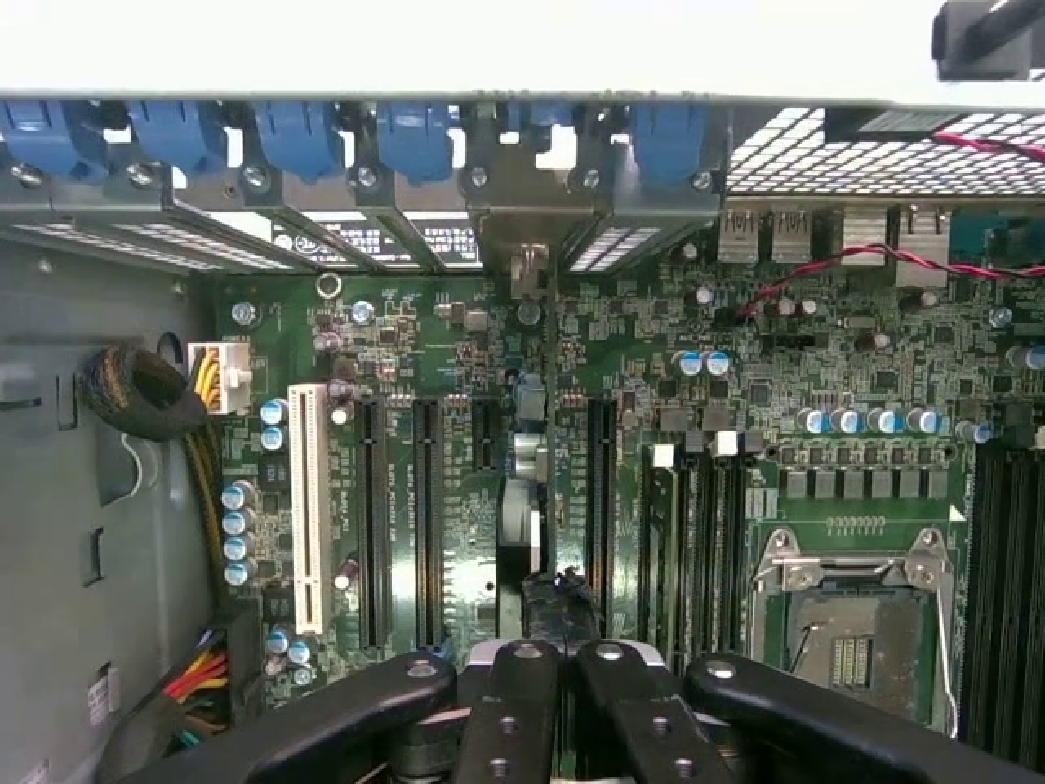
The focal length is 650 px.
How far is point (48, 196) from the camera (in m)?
0.12
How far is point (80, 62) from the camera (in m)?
0.07
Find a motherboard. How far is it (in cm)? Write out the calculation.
Pixel: (748, 477)
Endpoints: (223, 457), (972, 486)
Apparent size = sqrt((972 - 223)**2 + (486 - 457)**2) = 750 px
True size ~ 27.3 cm
Distance = focal length * true size / apparent size = 650 * 27.3 / 750 = 23.7 cm
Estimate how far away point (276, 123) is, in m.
0.10
